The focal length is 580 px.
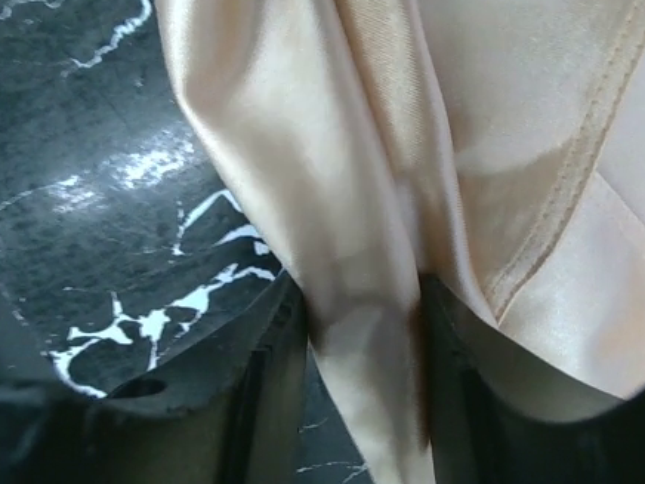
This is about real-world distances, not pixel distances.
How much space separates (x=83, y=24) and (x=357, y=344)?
0.10m

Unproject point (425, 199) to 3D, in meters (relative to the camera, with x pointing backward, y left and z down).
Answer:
(-0.137, -0.025, -0.010)

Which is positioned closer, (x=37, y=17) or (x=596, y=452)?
(x=596, y=452)

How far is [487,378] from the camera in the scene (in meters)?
0.08

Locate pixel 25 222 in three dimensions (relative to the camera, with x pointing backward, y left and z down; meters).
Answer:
(-0.149, 0.073, -0.005)

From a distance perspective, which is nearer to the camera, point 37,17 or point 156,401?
point 156,401

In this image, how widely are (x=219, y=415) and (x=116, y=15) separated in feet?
0.34

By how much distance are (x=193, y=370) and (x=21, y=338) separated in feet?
0.33

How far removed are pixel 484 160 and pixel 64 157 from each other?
10.2 cm

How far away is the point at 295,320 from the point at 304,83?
51mm

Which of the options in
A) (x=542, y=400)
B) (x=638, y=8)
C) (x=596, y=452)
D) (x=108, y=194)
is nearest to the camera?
(x=596, y=452)

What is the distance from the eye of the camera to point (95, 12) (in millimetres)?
131

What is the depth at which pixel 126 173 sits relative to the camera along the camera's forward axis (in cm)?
14.5

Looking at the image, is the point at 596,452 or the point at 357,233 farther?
the point at 357,233

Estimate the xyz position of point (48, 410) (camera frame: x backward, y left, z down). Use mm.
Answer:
(-35, 16, 10)

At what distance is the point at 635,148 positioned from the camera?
0.460 feet

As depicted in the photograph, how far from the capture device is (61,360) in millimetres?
165

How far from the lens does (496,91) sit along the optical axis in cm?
13.3

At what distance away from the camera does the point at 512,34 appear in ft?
0.42

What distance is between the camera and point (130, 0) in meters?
0.13

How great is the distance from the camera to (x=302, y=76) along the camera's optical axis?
0.408ft

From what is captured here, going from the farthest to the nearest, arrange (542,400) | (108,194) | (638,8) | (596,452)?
(108,194)
(638,8)
(542,400)
(596,452)

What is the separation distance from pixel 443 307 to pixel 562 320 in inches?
2.32
